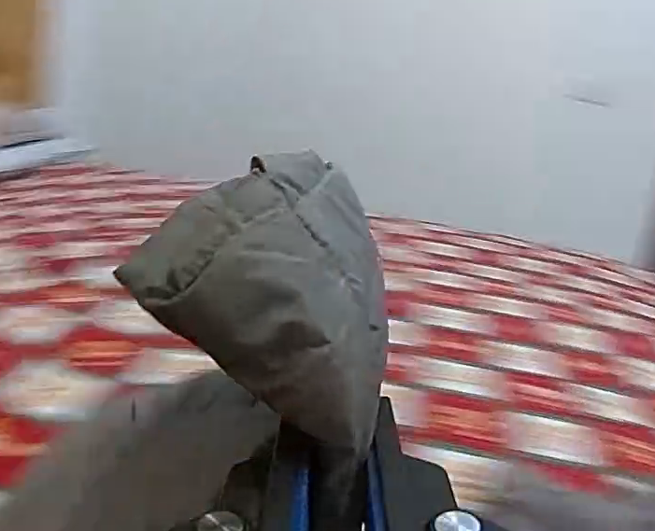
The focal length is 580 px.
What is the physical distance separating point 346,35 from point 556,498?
181.6cm

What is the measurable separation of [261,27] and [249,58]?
118mm

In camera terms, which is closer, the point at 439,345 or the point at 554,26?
the point at 439,345

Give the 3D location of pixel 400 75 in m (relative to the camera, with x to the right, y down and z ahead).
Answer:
(0.253, -0.661, 1.925)

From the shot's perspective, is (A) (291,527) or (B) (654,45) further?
(B) (654,45)

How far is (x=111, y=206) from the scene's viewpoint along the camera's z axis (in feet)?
3.074

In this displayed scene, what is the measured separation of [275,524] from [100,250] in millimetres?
706

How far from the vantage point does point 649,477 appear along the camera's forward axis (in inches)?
15.90

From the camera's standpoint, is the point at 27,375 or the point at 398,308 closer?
the point at 27,375

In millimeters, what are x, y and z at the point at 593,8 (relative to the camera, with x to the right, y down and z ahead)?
(964, -931, 1792)

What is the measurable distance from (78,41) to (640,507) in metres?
2.262

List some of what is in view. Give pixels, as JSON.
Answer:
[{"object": "sleeve cuff", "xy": [278, 294]}]

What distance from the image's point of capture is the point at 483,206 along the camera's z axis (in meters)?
2.024

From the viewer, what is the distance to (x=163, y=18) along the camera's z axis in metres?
1.931

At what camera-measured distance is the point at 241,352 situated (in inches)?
3.26

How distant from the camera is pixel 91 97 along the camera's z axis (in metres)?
2.025

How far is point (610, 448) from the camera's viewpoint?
44.6 cm

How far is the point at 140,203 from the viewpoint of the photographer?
3.255ft
